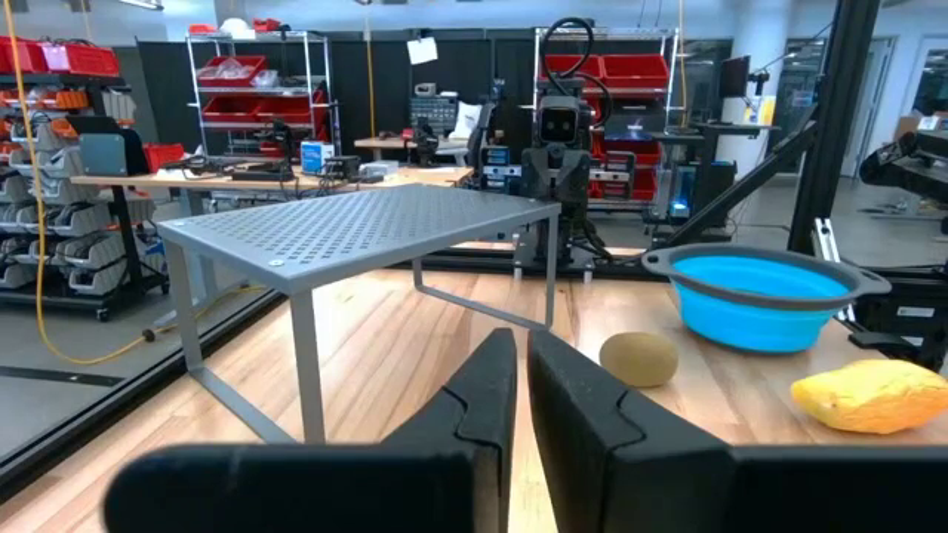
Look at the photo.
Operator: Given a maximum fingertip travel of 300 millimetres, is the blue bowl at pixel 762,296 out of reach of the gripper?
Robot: yes
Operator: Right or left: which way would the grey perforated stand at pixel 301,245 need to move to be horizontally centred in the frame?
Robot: right
